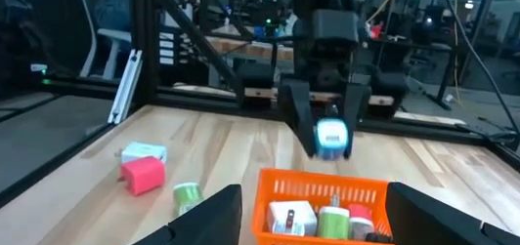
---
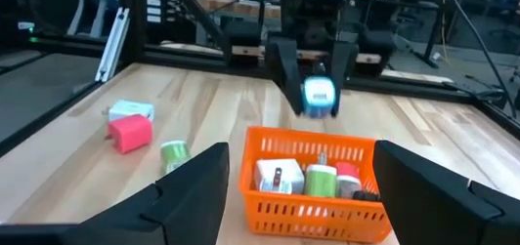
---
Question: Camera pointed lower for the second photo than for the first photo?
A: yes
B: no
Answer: A: yes

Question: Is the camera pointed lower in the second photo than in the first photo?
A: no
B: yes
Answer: B: yes

